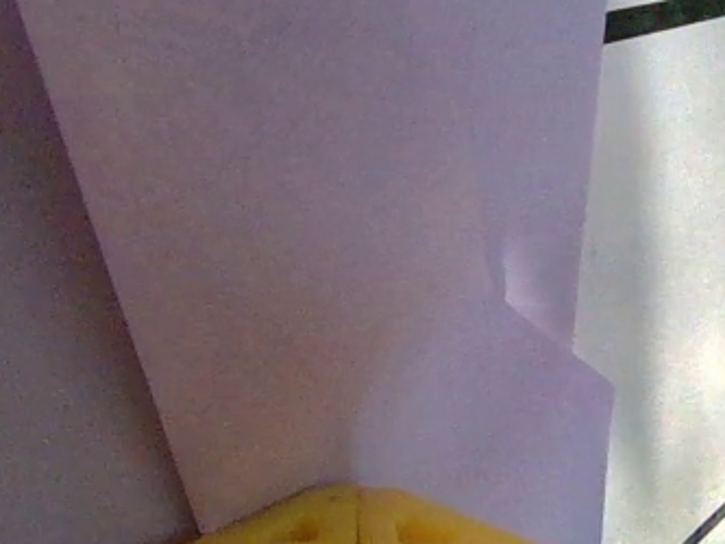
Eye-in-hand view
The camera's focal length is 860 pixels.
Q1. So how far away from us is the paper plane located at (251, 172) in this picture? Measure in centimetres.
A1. 7.5cm

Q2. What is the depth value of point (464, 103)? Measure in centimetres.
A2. 9.3cm

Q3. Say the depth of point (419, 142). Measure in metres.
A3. 0.088m

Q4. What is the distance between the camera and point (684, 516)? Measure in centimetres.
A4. 16.3cm

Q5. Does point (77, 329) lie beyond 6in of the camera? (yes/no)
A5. No

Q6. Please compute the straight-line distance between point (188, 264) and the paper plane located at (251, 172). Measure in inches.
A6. 0.4in

